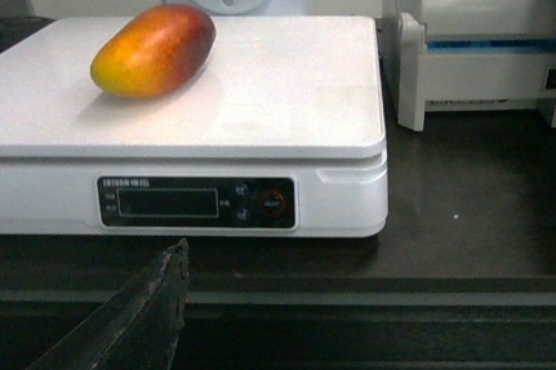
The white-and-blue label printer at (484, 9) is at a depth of 18.3 inches.
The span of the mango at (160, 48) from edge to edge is 2.3 inches.
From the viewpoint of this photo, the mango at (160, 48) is 14.6 inches away.
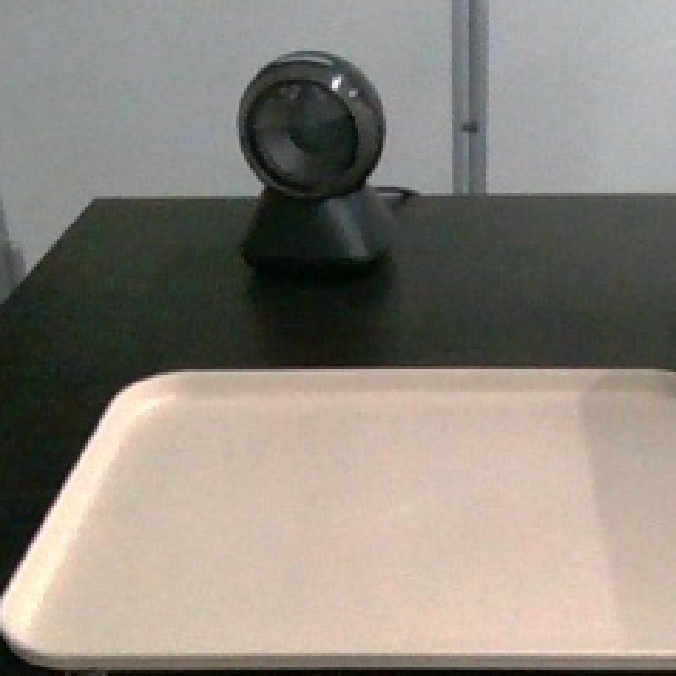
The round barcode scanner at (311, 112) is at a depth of 27.4 inches.
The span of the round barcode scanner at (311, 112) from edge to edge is 3.1 inches.
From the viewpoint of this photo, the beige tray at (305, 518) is 19.6 inches away.
